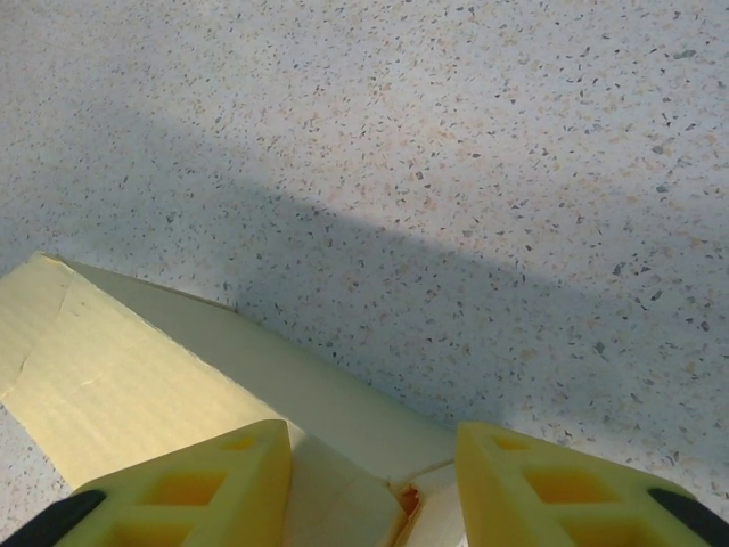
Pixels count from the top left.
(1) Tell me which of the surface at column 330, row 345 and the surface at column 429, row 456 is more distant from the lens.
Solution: The surface at column 330, row 345
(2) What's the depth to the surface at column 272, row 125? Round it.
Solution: About 27 cm
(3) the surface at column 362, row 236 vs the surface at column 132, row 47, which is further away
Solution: The surface at column 132, row 47
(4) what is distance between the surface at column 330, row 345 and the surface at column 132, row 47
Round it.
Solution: About 32 cm
